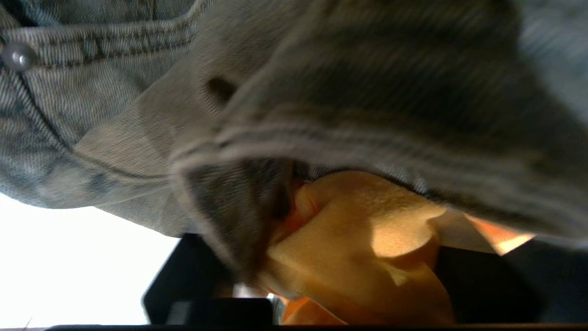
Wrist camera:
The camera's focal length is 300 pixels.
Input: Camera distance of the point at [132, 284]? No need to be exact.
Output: 45cm or so.
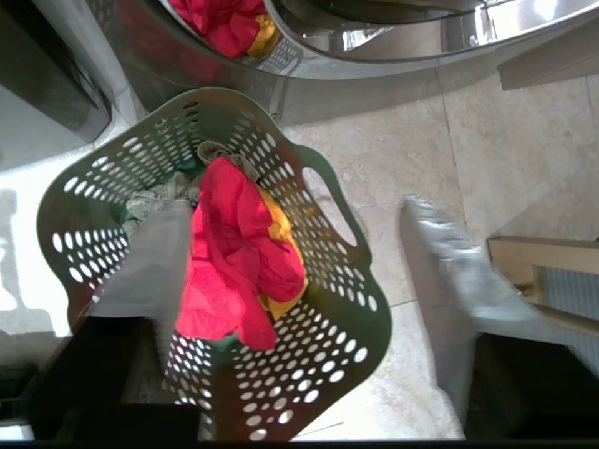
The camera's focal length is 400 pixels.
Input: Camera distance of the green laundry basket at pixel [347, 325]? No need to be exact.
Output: 57cm or so.
